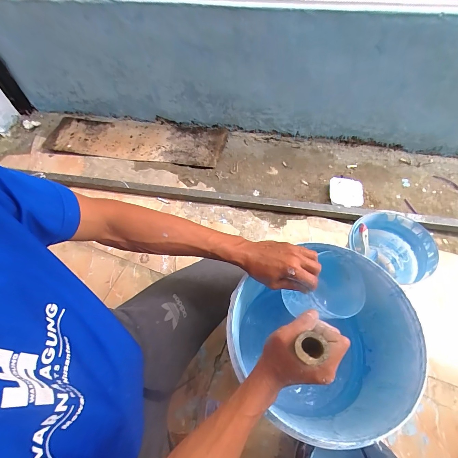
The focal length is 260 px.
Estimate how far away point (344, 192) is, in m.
0.949
